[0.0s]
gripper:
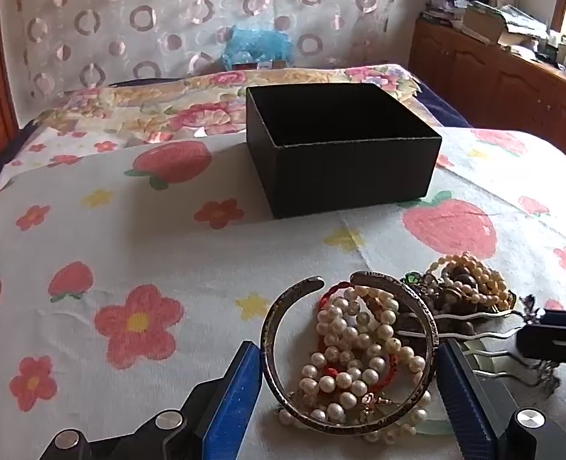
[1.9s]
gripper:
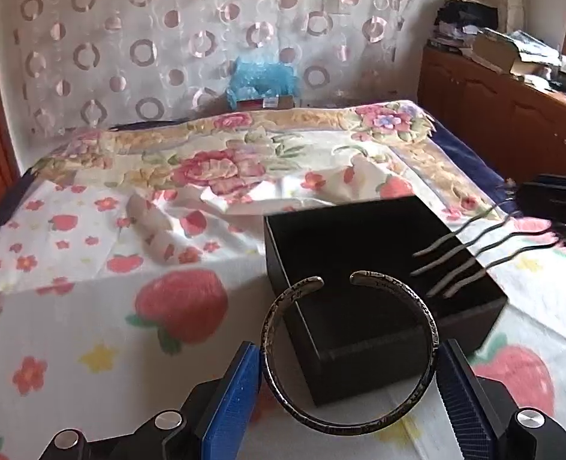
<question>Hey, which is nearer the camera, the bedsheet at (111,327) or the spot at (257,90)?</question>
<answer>The closer one is the bedsheet at (111,327).</answer>
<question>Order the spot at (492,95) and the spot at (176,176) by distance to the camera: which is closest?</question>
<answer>The spot at (176,176) is closer.</answer>
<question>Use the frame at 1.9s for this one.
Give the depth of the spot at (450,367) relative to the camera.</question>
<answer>It's 0.092 metres away.</answer>
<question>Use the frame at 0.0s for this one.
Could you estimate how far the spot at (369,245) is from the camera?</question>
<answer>Somewhere near 0.241 metres.</answer>
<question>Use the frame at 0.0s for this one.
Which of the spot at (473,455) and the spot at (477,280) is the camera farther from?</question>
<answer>My answer is the spot at (477,280).</answer>
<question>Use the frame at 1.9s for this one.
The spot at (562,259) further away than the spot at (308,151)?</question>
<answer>No</answer>
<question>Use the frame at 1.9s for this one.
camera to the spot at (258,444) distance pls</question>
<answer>It's about 0.185 metres away.</answer>
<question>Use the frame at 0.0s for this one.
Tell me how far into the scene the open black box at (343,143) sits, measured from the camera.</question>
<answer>0.234 metres, roughly.</answer>
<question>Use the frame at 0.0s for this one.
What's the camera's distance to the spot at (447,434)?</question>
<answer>Somewhere near 0.139 metres.</answer>
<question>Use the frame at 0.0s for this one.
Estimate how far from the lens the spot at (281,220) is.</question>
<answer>The spot at (281,220) sits about 0.261 metres away.</answer>
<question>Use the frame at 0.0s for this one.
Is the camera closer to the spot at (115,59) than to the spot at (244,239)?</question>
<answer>No</answer>
